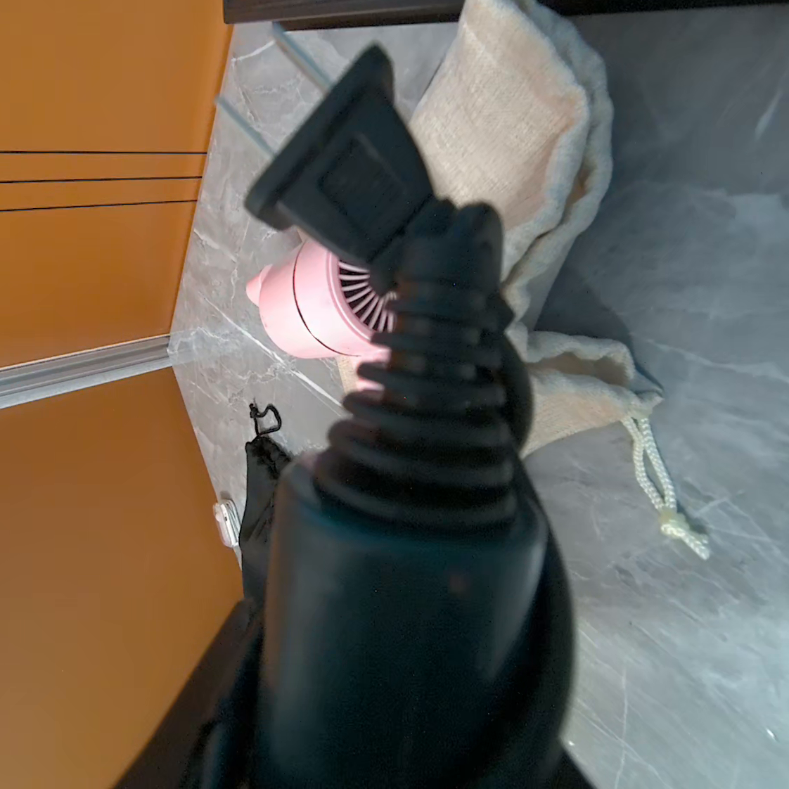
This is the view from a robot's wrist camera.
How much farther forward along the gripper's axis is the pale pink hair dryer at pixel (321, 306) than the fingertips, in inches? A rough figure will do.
5

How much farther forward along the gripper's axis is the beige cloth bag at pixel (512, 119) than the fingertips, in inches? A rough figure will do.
5

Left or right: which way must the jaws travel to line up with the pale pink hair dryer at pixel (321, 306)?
left

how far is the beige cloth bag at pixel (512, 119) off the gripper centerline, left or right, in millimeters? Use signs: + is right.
54

